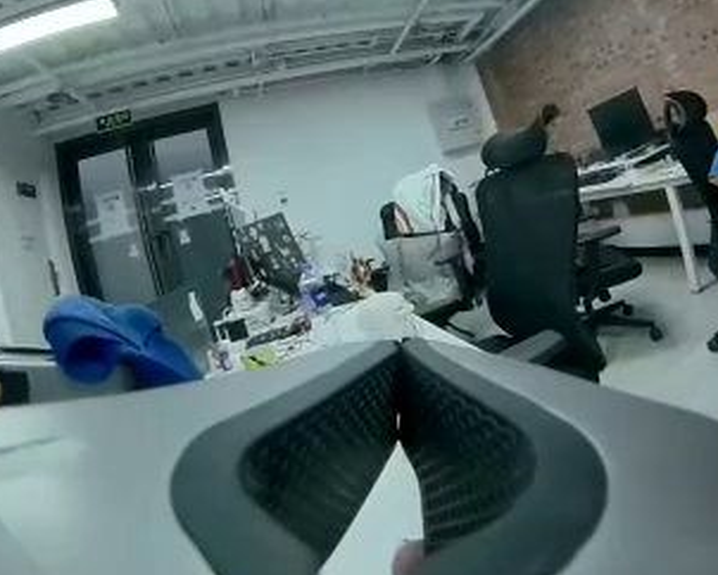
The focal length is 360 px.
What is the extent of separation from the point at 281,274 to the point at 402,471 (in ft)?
3.539

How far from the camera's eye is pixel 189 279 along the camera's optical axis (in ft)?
12.410

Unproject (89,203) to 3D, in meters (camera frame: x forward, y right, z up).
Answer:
(3.488, -2.965, 0.722)

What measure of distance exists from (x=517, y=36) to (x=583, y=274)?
108.88 inches

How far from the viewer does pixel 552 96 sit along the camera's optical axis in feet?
9.052

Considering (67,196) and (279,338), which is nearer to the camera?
(279,338)

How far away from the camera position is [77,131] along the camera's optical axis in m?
3.306

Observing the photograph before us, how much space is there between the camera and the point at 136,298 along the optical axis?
3.719 m

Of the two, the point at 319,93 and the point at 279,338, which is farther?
the point at 319,93

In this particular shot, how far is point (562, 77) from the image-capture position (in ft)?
8.384

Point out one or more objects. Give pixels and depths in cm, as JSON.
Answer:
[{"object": "cloth", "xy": [124, 343], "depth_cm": 20.5}]

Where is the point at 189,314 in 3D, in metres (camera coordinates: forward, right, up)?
(0.950, -0.442, -0.087)

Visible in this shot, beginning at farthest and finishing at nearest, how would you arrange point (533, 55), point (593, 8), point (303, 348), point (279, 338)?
point (533, 55)
point (593, 8)
point (279, 338)
point (303, 348)

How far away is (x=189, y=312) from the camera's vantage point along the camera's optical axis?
3.123ft

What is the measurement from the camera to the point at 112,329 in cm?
20.6

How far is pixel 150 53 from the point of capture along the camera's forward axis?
90.57 inches

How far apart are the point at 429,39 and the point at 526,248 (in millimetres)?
3394

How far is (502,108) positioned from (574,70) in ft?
3.612
